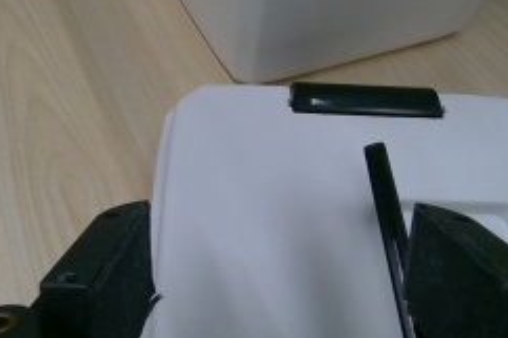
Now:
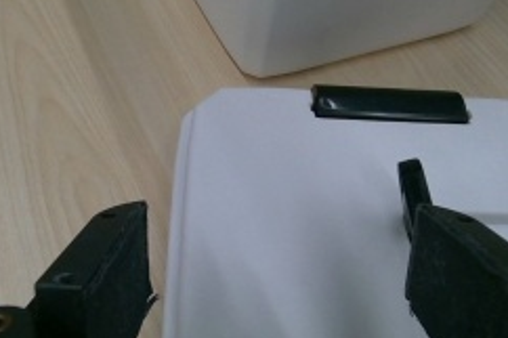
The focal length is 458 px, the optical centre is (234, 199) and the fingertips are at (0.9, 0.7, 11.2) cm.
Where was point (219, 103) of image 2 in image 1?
[200, 100]
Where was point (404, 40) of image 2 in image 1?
[392, 47]
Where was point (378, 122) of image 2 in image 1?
[355, 117]
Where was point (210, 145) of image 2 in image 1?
[191, 139]
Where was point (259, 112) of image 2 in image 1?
[240, 108]
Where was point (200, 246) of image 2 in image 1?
[178, 234]
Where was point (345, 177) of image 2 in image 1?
[321, 169]
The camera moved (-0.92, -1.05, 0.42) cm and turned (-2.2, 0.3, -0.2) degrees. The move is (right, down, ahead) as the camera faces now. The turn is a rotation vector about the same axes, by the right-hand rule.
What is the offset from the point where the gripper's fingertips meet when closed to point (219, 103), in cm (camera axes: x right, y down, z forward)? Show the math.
Same point in image 1: (200, 100)
Lens distortion: small
Without the rotation = (200, 100) rotated by (2.2, -0.3, 0.2) degrees = (198, 81)
Shift in y = 81 - 103 = -22 px
Pixels from centre = 81 - 199 = -118 px
Depth = (focal length * move down - pixels from centre * move ahead) / shift = (458 * (-1.05) - (-118) * 0.42) / (-22) = (-480.9 - (-49.56)) / (-22) = -431.34 / (-22) = 19.6 cm
Right of the camera = (x - centre x) * depth / focal length = (219 - 234) * 19.6 / 458 = -0.6 cm
Down from the camera = (y - centre y) * depth / focal length = (103 - 199) * 19.6 / 458 = -4.1 cm
From the fingertips = (right, down, depth) - fingertips = (-0.6, -4.1, 19.6) - (0.9, 0.7, 11.2) = (-1.5, -4.8, 8.4) cm
Between the fingers? no
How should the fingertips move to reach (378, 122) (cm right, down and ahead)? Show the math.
Same point in image 1: (355, 117)
Lens distortion: small
Without the rotation = (355, 117) rotated by (2.2, -0.3, 0.2) degrees = (354, 99)
Shift in x = 354 - 378 = -24 px
Pixels from centre = 354 - 234 = 120 px
Depth = (focal length * move right - pixels from centre * move ahead) / shift = (458 * (-0.92) - 120 * 0.42) / (-24) = (-421.36 - 50.4) / (-24) = -471.76 / (-24) = 19.7 cm
Right of the camera = (x - centre x) * depth / focal length = (378 - 234) * 19.7 / 458 = 6.2 cm
Down from the camera = (y - centre y) * depth / focal length = (122 - 199) * 19.7 / 458 = -3.3 cm
From the fingertips = (right, down, depth) - fingertips = (6.2, -3.3, 19.7) - (0.9, 0.7, 11.2) = (5.3, -4.0, 8.5) cm
Between the fingers? no
